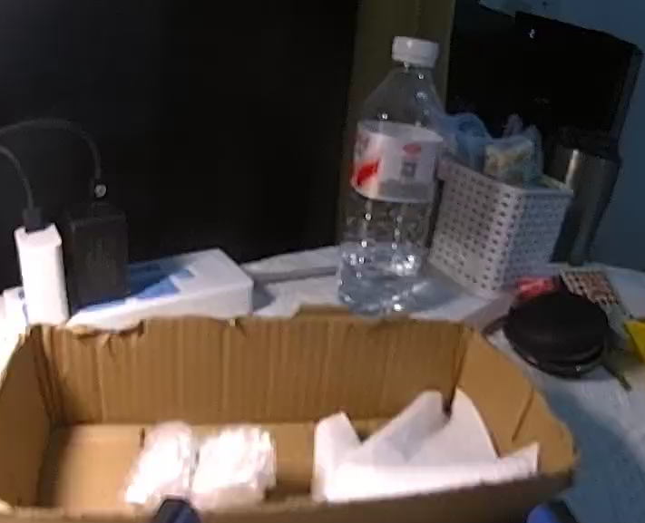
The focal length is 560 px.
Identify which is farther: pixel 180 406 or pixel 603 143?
pixel 603 143

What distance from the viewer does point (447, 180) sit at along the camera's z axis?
53.6cm

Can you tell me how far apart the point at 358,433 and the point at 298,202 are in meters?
0.843

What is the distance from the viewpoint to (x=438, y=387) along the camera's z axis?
33.5 centimetres

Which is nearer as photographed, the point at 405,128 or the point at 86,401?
the point at 86,401

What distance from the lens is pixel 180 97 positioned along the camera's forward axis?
878mm

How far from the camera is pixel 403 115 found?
39.0 cm

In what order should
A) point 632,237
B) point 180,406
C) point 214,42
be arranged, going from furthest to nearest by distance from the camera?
1. point 632,237
2. point 214,42
3. point 180,406

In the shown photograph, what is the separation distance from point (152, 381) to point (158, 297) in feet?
0.368

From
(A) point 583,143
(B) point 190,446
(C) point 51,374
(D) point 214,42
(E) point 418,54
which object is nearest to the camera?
(B) point 190,446

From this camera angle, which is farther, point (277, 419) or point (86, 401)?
point (277, 419)

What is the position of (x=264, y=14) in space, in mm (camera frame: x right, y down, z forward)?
(-106, -442, 919)

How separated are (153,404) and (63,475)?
0.217 feet

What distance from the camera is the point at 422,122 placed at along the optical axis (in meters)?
0.391

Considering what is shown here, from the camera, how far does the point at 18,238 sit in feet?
1.077

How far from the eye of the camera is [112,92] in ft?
2.573

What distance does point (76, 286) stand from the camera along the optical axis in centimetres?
35.5

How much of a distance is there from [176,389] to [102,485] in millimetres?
68

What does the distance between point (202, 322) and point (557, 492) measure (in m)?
0.198

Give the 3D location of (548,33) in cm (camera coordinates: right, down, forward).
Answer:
(74.5, -81.9, 169.4)

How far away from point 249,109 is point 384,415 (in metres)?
0.766

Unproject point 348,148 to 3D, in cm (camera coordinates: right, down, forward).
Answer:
(4.9, -22.1, 106.6)

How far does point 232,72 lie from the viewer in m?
0.927
